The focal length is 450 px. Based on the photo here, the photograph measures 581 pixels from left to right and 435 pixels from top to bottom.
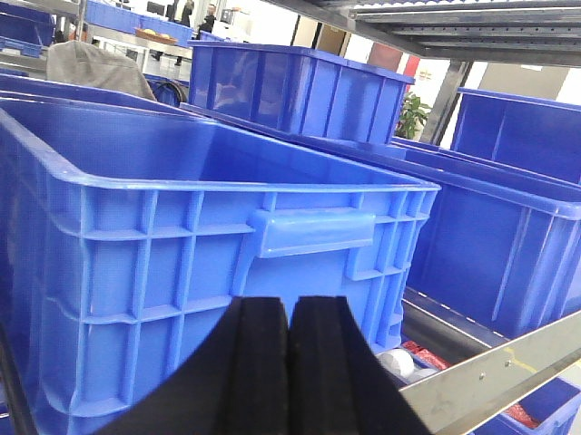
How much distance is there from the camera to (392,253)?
1.313 feet

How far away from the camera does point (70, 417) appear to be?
0.23 metres

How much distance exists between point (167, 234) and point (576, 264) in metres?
0.51

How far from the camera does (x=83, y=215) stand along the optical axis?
0.21 metres

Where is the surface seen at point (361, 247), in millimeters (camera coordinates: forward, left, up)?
(364, -67, -40)

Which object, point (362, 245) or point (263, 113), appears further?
point (263, 113)

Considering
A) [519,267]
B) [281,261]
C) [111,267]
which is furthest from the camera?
[519,267]

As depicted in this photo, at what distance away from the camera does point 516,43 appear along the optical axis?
3.836 ft

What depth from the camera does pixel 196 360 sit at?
84 mm

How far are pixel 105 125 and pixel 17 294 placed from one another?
293 mm

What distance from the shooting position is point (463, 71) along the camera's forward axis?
4.565 ft

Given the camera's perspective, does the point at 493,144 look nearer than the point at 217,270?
No

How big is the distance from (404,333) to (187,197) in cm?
38.1

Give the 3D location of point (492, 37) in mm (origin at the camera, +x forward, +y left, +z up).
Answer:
(1153, -544, 412)

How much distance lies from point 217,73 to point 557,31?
30.10 inches

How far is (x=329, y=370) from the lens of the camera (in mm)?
83

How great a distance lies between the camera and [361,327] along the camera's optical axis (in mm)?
410

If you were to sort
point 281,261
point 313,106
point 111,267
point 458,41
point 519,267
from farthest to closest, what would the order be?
point 458,41, point 313,106, point 519,267, point 281,261, point 111,267

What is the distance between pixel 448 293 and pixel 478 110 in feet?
1.99

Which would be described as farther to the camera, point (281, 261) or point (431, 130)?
point (431, 130)

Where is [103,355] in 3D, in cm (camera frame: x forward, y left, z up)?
(23.7, 9.2, -8.2)

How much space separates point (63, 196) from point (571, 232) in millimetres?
522

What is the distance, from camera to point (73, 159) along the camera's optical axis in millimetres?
535
